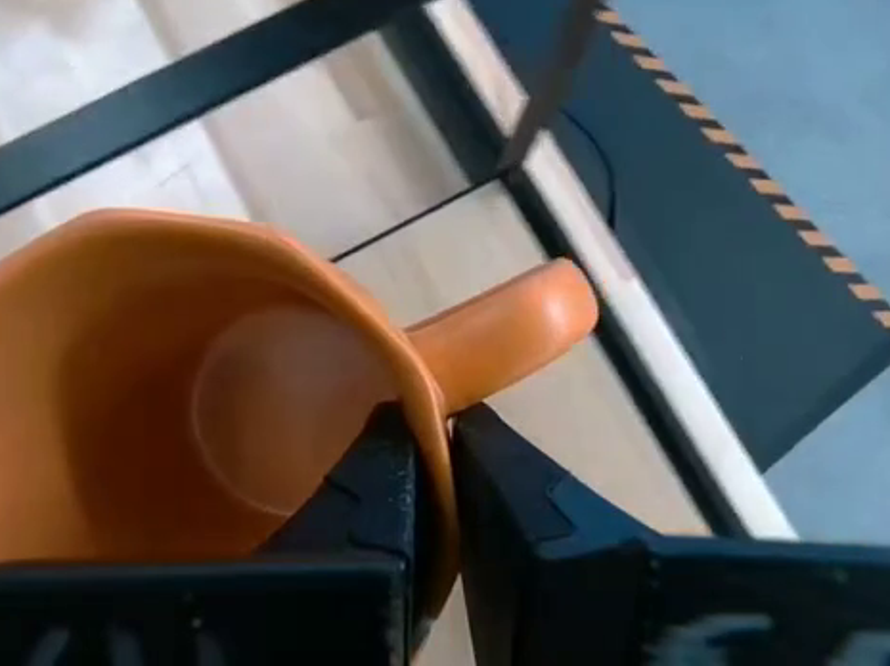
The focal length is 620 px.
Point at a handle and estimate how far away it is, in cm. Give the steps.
Position in the image: (492, 339)
Endpoints: (490, 292), (530, 373)
Size in the image = sqrt((530 - 490)^2 + (373 - 292)^2) = 90 px
Real size ≈ 1.5 cm
Distance = focal length * real size / size in the image = 620 * 1.5 / 90 = 10.3 cm
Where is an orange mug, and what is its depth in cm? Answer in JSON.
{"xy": [155, 368], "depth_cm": 13.2}
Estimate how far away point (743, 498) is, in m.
0.25
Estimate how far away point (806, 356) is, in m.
1.07
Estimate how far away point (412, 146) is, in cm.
29.0
